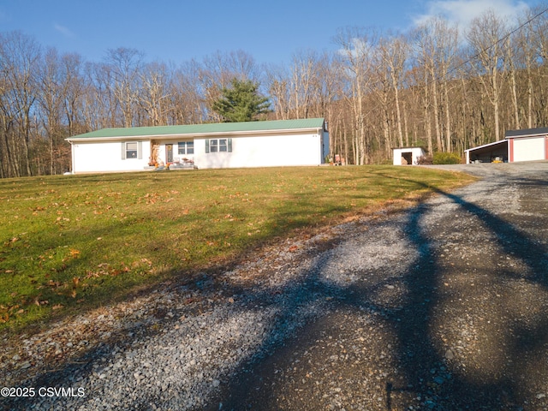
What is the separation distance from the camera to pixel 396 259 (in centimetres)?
447

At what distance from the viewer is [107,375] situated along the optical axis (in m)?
2.54

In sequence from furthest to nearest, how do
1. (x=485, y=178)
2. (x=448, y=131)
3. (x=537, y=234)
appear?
(x=448, y=131) > (x=485, y=178) > (x=537, y=234)

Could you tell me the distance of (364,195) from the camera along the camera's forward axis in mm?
9961

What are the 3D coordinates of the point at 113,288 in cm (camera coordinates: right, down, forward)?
(-201, 104, 429)

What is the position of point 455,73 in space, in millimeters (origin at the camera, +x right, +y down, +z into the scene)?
(19868, -14445, 37438)

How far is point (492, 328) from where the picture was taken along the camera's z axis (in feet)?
8.80

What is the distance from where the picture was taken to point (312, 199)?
372 inches

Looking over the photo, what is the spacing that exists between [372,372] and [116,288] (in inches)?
130

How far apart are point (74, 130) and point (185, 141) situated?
911 inches

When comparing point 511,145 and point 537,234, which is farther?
point 511,145

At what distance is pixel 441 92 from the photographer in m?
37.6

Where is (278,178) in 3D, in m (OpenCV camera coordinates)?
(0.19, -1.10, 13.95)

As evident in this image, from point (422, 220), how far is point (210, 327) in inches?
193

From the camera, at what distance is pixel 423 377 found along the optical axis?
2.22 meters

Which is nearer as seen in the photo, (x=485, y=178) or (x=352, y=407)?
(x=352, y=407)

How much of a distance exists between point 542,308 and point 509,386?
3.92 ft

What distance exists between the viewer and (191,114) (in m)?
43.9

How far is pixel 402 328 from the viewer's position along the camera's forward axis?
9.13 feet

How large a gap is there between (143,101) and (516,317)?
44.5 meters

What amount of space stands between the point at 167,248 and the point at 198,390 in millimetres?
3573

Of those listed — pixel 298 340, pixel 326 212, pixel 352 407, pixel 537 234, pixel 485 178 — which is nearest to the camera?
pixel 352 407

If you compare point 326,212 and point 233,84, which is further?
point 233,84
